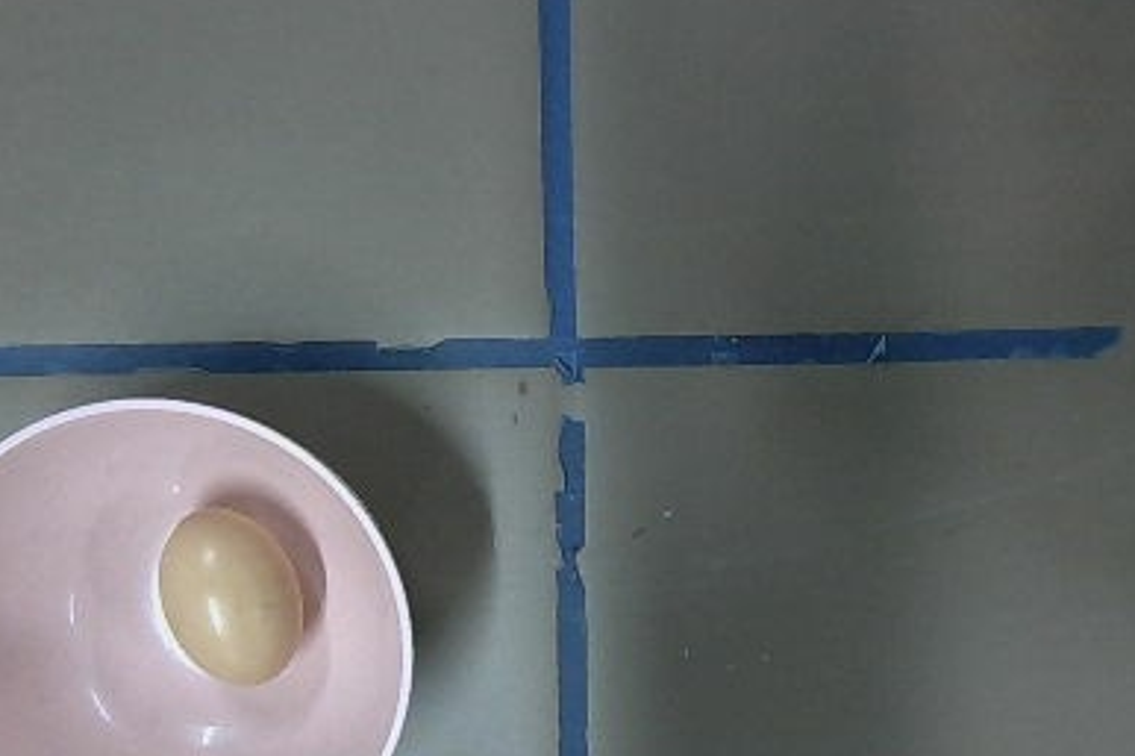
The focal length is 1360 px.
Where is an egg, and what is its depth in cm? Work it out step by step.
Location: (236, 598)
Edge pixels: (232, 510), (232, 683)
Apparent size = 683 - 510 = 173 px
True size ≈ 5.5 cm
Distance from the camera = focal length · true size / apparent size = 1360 · 5.5 / 173 = 43.2 cm
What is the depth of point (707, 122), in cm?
44.2
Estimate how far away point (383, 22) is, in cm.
43.8
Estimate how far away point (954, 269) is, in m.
0.448
